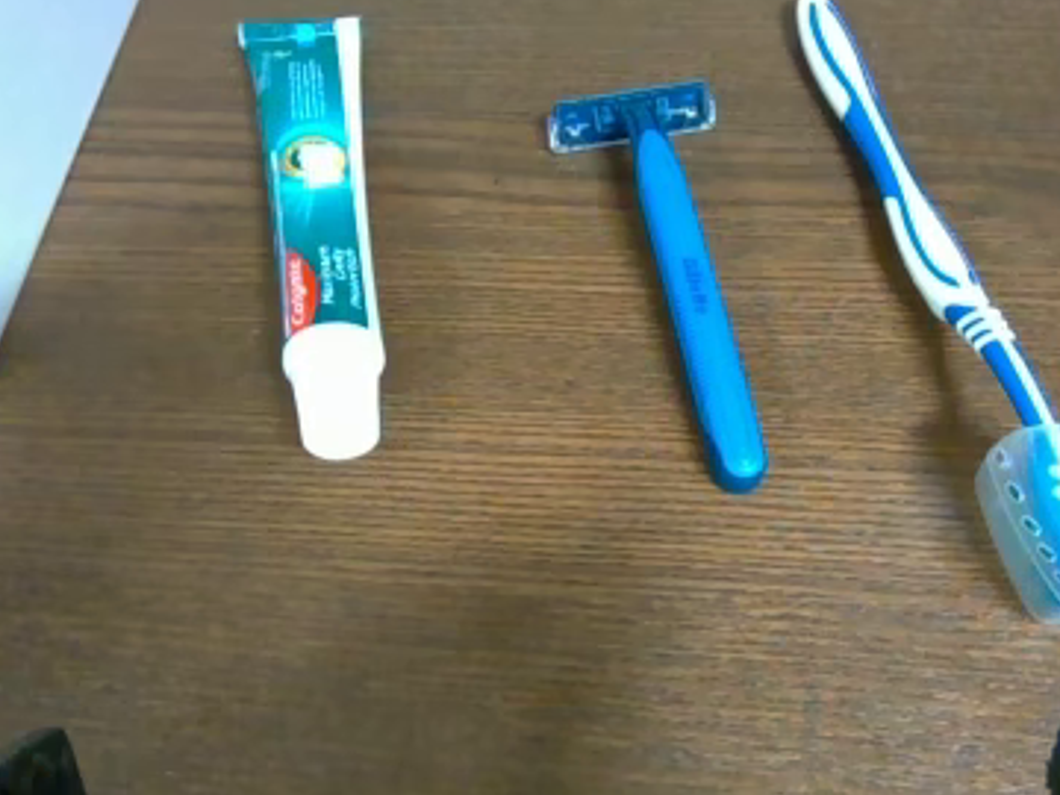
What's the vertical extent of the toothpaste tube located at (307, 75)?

Its top is 22 millimetres up.

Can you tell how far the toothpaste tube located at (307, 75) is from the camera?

Roughly 255 millimetres.

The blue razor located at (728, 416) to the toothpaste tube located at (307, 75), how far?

Looks like 148 millimetres.

